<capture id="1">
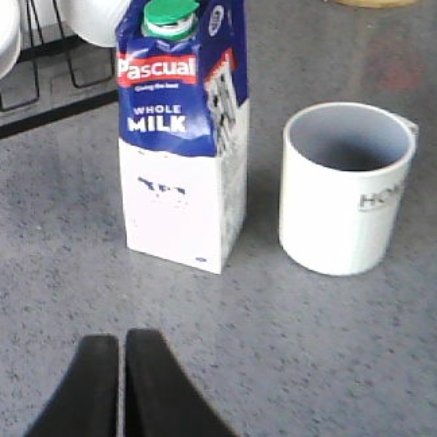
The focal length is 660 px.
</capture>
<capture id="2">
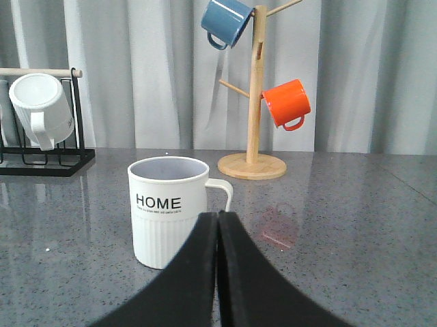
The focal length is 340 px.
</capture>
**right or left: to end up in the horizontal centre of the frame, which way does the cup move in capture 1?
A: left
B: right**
A

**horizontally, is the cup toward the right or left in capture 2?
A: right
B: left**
B

